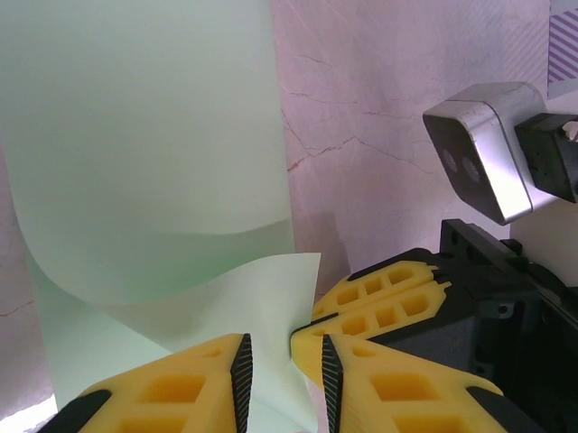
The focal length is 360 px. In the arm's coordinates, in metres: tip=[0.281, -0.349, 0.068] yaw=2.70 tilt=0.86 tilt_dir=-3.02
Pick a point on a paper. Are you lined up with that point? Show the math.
Paper: pixel (141, 128)
Going straight down, the gripper lands at: (193, 312)
Error right in the picture: about -0.018 m
Error up in the picture: about 0.063 m
Picture right, in the arm's axes = (cos(yaw), sin(yaw)) = (cos(2.70), sin(2.70)) = (-0.904, 0.427)
Picture up, in the arm's axes = (-sin(yaw), cos(yaw)) = (-0.427, -0.904)
Move = error right * picture right + error up * picture up = -0.018 * (-0.904, 0.427) + 0.063 * (-0.427, -0.904) = (-0.011, -0.065) m
Target = tip + move = (0.281, -0.349) + (-0.011, -0.065) = (0.270, -0.414) m
Distance to move = sqrt((-0.011)^2 + (-0.065)^2) = 0.066 m
Lined up (within 0.02 m)? 0.066 >= 0.02, so no
